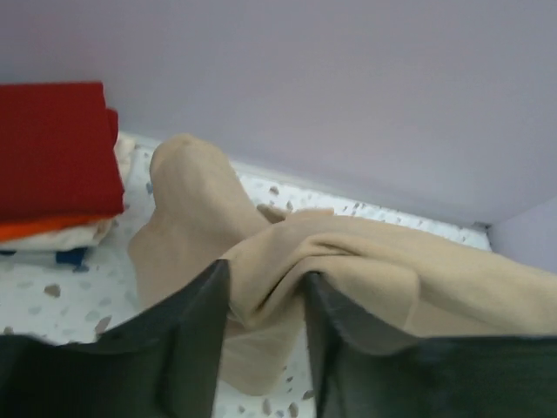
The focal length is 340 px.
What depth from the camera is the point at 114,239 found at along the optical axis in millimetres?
470

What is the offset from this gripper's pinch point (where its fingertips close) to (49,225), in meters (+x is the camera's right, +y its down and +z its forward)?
(-0.256, -0.008, 0.228)

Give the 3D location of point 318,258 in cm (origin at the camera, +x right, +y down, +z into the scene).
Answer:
(1.4, 1.8, 13.3)

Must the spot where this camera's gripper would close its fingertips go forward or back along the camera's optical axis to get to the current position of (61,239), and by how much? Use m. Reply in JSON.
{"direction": "forward", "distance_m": 0.240}

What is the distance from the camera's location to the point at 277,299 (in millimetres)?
136

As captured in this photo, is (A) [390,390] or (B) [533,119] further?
(B) [533,119]

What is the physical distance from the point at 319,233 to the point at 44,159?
0.377 m

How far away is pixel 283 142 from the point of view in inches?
23.52

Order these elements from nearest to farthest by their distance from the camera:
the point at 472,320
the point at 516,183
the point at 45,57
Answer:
the point at 472,320
the point at 45,57
the point at 516,183

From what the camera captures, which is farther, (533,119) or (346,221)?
(533,119)

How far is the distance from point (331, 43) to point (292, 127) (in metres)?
0.159

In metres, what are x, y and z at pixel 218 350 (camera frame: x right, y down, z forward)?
(-0.023, 0.048, 0.118)

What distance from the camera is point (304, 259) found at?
13.4 centimetres

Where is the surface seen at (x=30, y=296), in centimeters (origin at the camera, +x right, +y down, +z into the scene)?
(-30.3, 10.1, 40.0)

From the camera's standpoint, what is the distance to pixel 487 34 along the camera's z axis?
1.398ft

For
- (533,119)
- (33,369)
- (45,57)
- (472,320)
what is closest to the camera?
(33,369)

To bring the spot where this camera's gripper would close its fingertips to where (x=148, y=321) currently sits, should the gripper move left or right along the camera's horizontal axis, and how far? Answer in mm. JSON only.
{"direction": "left", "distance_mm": 25}

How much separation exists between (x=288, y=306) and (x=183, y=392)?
68 mm

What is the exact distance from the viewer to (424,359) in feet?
0.111

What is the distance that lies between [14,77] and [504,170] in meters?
0.857

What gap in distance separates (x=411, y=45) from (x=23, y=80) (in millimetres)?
537

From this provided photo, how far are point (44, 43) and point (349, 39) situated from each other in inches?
15.37

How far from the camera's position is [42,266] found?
0.418 metres

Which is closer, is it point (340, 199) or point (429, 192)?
point (340, 199)

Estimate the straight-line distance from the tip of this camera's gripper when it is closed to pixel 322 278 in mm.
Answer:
36

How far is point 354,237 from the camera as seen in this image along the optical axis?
0.461 ft

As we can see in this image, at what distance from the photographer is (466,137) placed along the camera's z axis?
0.591 m
